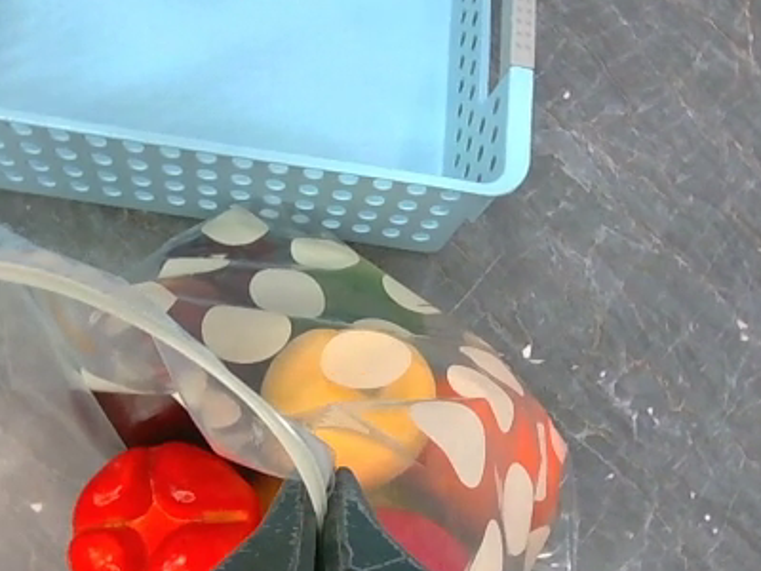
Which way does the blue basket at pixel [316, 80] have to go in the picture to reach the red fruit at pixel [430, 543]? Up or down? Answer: down
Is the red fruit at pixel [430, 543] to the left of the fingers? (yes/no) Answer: no
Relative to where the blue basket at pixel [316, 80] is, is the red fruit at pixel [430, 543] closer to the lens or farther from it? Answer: closer
